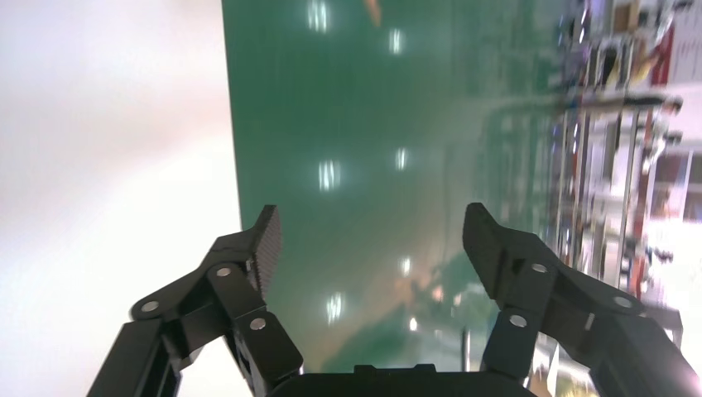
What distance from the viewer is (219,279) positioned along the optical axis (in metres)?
0.102

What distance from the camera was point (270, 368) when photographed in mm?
74

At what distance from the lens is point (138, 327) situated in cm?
8.6

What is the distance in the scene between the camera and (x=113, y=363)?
0.076 m
